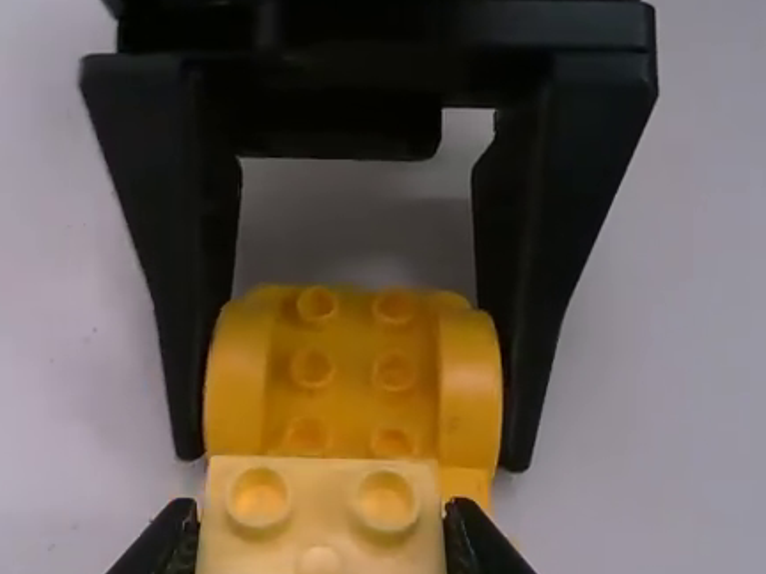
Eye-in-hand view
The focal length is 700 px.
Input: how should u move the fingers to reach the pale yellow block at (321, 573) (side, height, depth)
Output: You'd move 0.001 m to the right, 0.000 m down and 0.005 m back.
